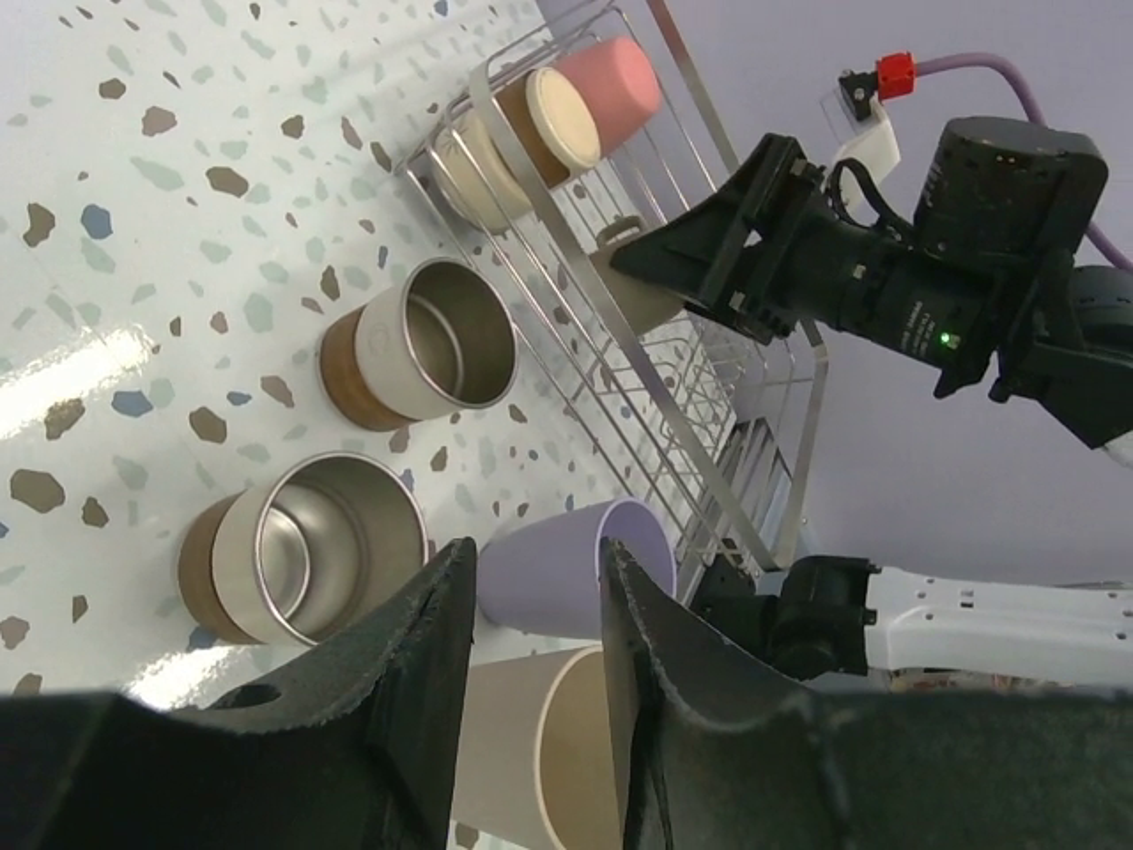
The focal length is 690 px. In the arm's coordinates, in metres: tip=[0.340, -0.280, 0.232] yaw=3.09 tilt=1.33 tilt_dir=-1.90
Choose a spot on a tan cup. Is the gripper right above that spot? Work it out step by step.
Tan cup: at (537, 751)
Going straight down, the gripper lands at: (153, 613)
Offset right in the image ~ 0.102 m
Offset up in the image ~ -0.051 m
Image right, in the arm's axes = (cos(yaw), sin(yaw)) = (cos(3.09), sin(3.09)) = (-0.999, 0.052)
Image up, in the arm's axes = (-sin(yaw), cos(yaw)) = (-0.052, -0.999)
Move = offset right * image right + offset up * image up = 0.102 * (-0.999, 0.052) + (-0.051) * (-0.052, -0.999) = (-0.099, 0.056) m
Goal = tip + move = (0.340, -0.280) + (-0.099, 0.056) = (0.241, -0.224) m
Distance to move = sqrt((-0.099)**2 + 0.056**2) = 0.114 m
Lined up (within 0.02 m)? 0.114 >= 0.02, so no
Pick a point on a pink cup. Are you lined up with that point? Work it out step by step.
Pink cup: at (611, 75)
Going straight down, the gripper lands at: (153, 613)
Offset right in the image ~ 0.148 m
Offset up in the image ~ 0.325 m
Image right, in the arm's axes = (cos(yaw), sin(yaw)) = (cos(3.09), sin(3.09)) = (-0.999, 0.052)
Image up, in the arm's axes = (-sin(yaw), cos(yaw)) = (-0.052, -0.999)
Move = offset right * image right + offset up * image up = 0.148 * (-0.999, 0.052) + 0.325 * (-0.052, -0.999) = (-0.165, -0.317) m
Goal = tip + move = (0.340, -0.280) + (-0.165, -0.317) = (0.175, -0.597) m
Distance to move = sqrt((-0.165)**2 + (-0.317)**2) = 0.357 m
Lined up (within 0.02 m)? 0.357 >= 0.02, so no
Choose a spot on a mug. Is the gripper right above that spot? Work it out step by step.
Mug: at (434, 355)
Going straight down, the gripper lands at: (153, 613)
Offset right in the image ~ 0.110 m
Offset up in the image ~ 0.152 m
Image right, in the arm's axes = (cos(yaw), sin(yaw)) = (cos(3.09), sin(3.09)) = (-0.999, 0.052)
Image up, in the arm's axes = (-sin(yaw), cos(yaw)) = (-0.052, -0.999)
Move = offset right * image right + offset up * image up = 0.110 * (-0.999, 0.052) + 0.152 * (-0.052, -0.999) = (-0.118, -0.146) m
Goal = tip + move = (0.340, -0.280) + (-0.118, -0.146) = (0.222, -0.426) m
Distance to move = sqrt((-0.118)**2 + (-0.146)**2) = 0.188 m
Lined up (within 0.02 m)? 0.188 >= 0.02, so no
